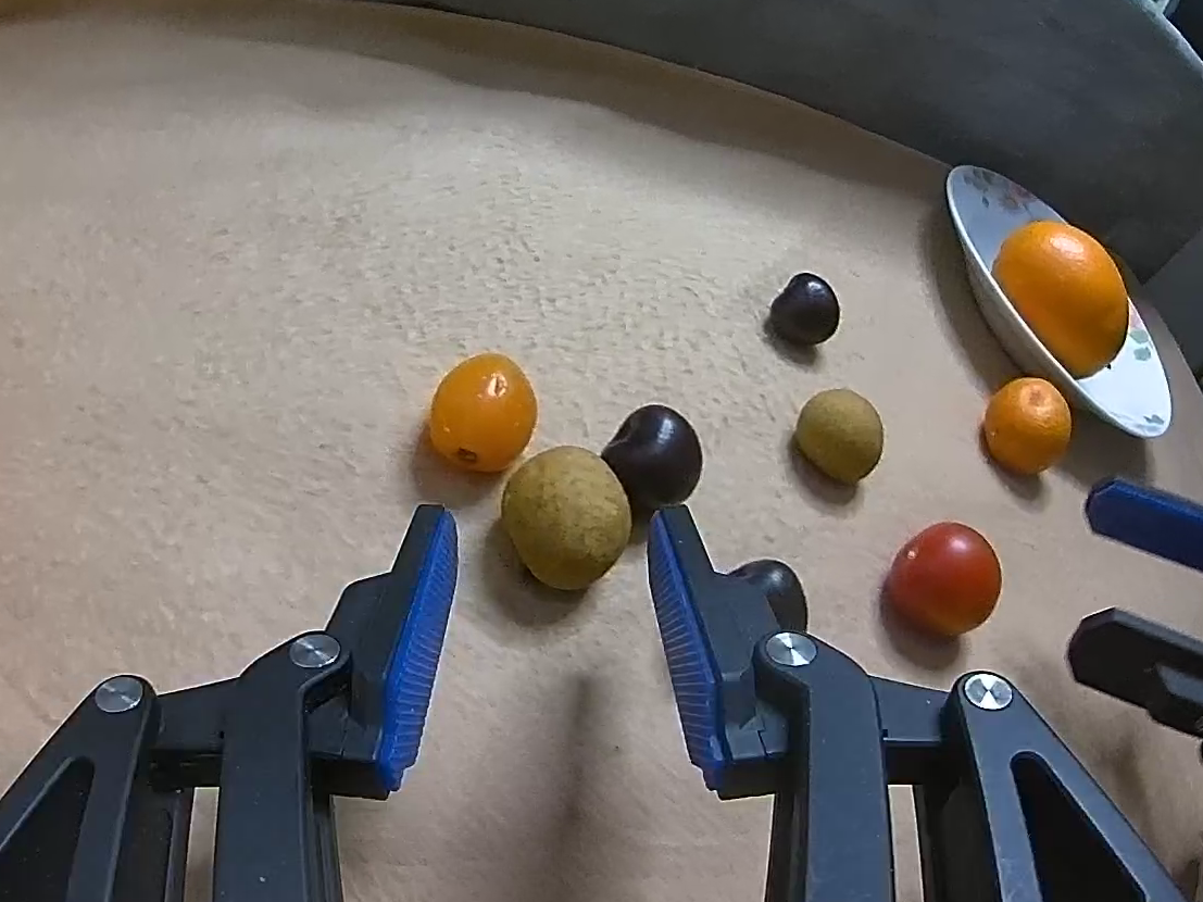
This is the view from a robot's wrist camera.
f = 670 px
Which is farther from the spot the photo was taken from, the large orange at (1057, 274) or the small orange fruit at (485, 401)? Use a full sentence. Comparing how far the large orange at (1057, 274) and the small orange fruit at (485, 401) are from the camera, the farther is the large orange.
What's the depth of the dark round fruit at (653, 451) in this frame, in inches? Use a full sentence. Relative to the camera, the dark round fruit at (653, 451) sits at a depth of 5.9 inches.
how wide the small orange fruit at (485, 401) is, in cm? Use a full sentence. The physical width of the small orange fruit at (485, 401) comes out to 2.3 centimeters.
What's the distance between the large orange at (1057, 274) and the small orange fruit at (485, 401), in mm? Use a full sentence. Going straight from the large orange at (1057, 274) to the small orange fruit at (485, 401) covers 246 millimeters.
